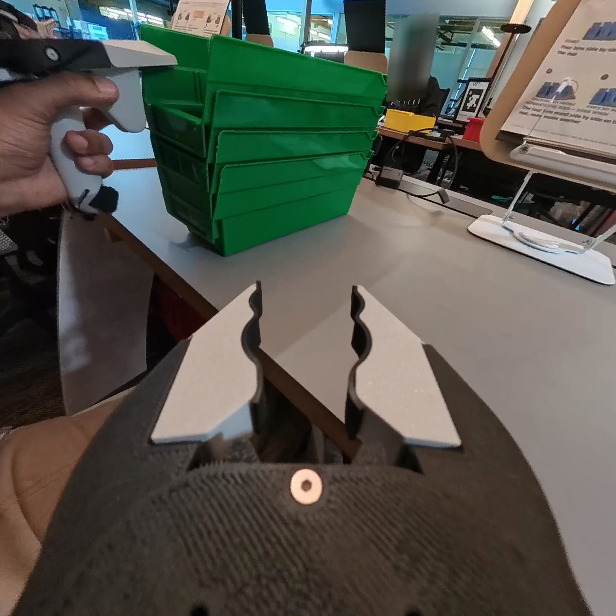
(1) Find the depth of the spot at 98,116.
Solution: 24 cm
(2) How far from the camera would you say the spot at 448,223 is?
Solution: 51 cm
(3) How much further from the camera does the spot at 449,38 appear to be than the spot at 110,564?
Solution: 489 cm
(4) What's the distance from my viewpoint to the spot at 84,156?
Solution: 23 cm
(5) Which one is closer to the lens, the spot at 607,63 or the spot at 431,442, in this image?
Solution: the spot at 431,442
